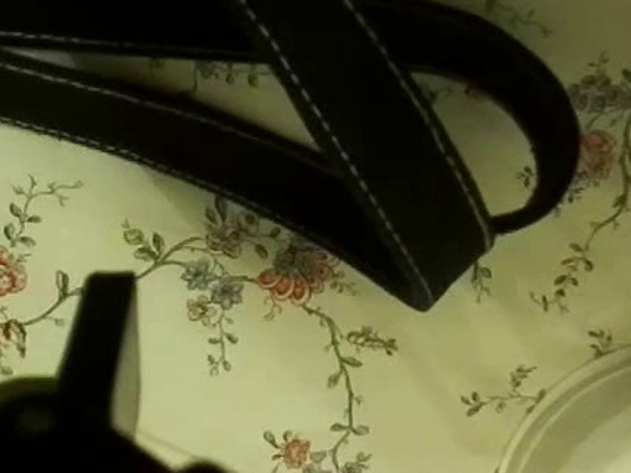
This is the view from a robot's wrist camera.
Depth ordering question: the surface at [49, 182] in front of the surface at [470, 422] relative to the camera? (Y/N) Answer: Y.
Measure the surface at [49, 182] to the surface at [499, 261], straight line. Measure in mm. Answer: 189 millimetres.
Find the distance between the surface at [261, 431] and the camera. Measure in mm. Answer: 453 millimetres.
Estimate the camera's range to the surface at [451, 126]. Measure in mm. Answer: 416 millimetres.
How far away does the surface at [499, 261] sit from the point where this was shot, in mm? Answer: 452 millimetres.
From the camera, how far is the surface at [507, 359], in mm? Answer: 480 millimetres.
